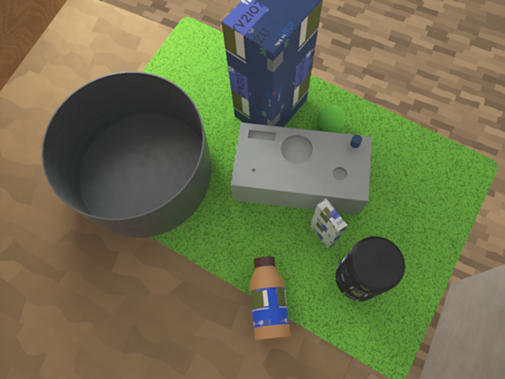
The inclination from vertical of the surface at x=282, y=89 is 0 degrees.
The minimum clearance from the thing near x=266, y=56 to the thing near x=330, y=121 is 1.4 inches.
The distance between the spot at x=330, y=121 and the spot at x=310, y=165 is 3.9 inches.
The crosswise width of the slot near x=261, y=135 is 0.5 inches.
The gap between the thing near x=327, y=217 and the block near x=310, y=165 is 0.6 inches.
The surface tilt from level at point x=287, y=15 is 0 degrees.
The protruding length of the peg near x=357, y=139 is 0.6 inches.
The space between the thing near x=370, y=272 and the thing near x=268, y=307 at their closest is 2.9 inches.
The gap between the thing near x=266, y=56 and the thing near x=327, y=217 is 5.7 inches.
